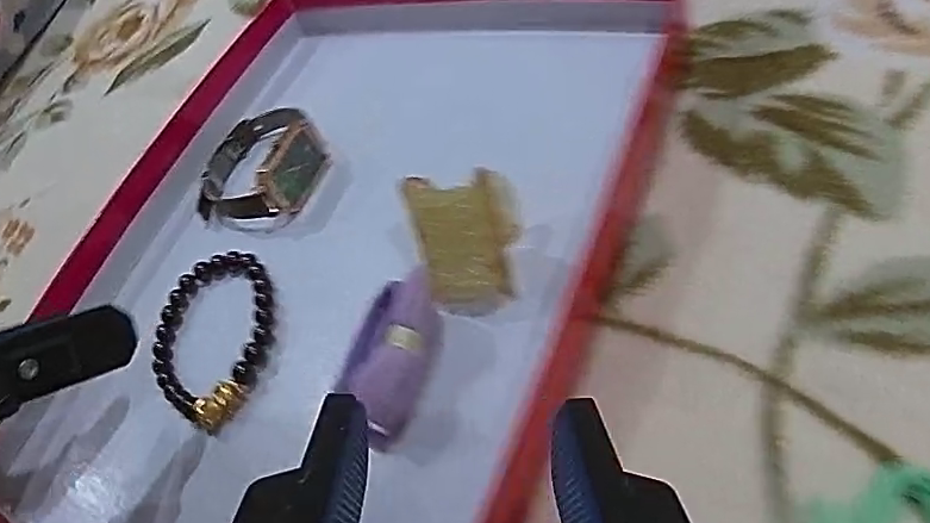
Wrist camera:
[request] In standard pixel coordinates, does the yellow hair clip have a smaller x-coordinate than the watch?
[reply] no
[request] Sorting detections by x ascending, would the watch come before or after an object sitting exactly at the image centre?
[reply] before
